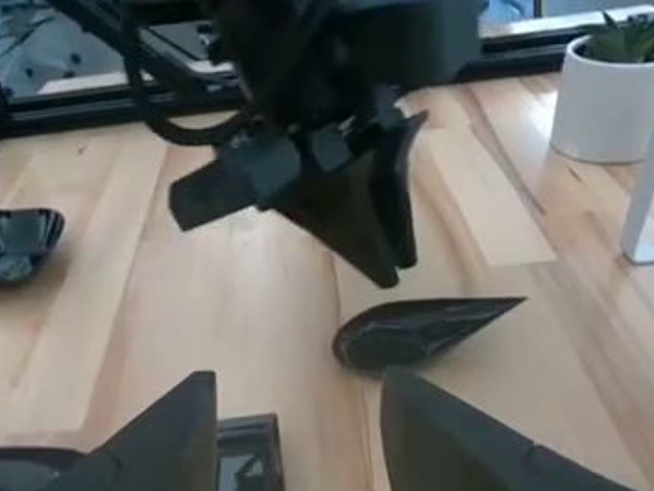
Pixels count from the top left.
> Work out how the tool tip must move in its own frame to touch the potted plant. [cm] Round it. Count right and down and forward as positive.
[+25, -6, +35]
